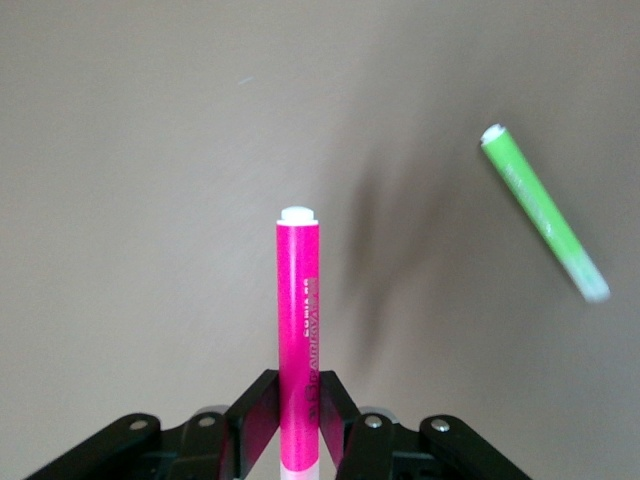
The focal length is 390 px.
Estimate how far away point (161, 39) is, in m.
0.239
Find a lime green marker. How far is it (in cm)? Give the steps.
Pixel: (501, 149)
Endpoints: (488, 129), (602, 300)
Span in the image = sqrt((602 - 488)**2 + (300 - 129)**2) = 206 px
Actual span ~ 13.5 cm
Depth = focal length * actual span / span in the image = 390 * 13.5 / 206 = 25.6 cm
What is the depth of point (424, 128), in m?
0.242
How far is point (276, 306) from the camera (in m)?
0.262
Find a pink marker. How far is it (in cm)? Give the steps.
Pixel: (296, 230)
Endpoints: (279, 343), (318, 343)
Span in the image = 318 - 279 = 39 px
Actual span ~ 1.5 cm
Depth = focal length * actual span / span in the image = 390 * 1.5 / 39 = 15.0 cm
